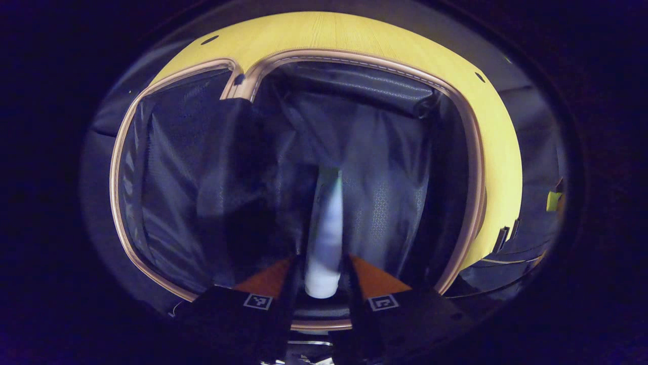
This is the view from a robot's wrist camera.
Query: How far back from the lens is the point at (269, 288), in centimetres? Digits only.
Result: 7.7
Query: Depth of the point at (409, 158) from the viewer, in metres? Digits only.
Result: 0.213
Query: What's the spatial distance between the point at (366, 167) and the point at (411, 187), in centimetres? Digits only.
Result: 7.8
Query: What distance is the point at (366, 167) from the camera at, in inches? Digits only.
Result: 8.3
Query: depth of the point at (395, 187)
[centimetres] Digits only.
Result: 21.3
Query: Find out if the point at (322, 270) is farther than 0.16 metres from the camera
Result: No.
